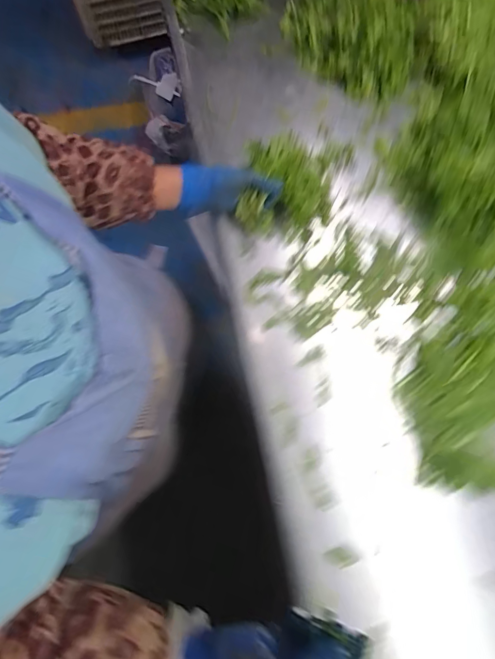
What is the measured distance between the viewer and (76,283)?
0.255 metres

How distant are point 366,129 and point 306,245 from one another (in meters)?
0.273

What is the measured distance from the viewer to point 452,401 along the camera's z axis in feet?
1.708

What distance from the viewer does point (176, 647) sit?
12.53 inches

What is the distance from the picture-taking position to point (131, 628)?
1.037 ft

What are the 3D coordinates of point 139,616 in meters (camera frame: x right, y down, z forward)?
(-0.087, 0.229, 0.328)

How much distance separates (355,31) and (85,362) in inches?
28.80

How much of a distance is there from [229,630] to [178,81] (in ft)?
4.970

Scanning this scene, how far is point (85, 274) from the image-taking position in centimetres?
25.8

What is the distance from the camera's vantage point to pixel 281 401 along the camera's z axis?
1.773 ft

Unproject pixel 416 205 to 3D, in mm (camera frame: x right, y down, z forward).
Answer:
(294, -220, 591)

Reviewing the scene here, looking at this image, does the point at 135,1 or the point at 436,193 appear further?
the point at 135,1

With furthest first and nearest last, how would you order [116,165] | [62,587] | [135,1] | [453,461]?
[135,1] > [453,461] > [116,165] > [62,587]

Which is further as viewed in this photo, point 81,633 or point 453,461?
point 453,461

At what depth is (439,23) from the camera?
57.9 centimetres

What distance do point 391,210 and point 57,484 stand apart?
59.9 cm

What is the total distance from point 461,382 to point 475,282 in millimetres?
166

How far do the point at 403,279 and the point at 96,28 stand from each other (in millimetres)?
1538

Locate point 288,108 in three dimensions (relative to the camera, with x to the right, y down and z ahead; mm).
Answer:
(78, -421, 622)

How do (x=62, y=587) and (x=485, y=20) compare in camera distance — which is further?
(x=485, y=20)

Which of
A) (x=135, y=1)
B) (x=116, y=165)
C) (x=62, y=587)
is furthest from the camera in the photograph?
(x=135, y=1)

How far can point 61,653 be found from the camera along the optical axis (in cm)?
29.6

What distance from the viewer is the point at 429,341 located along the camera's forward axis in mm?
560
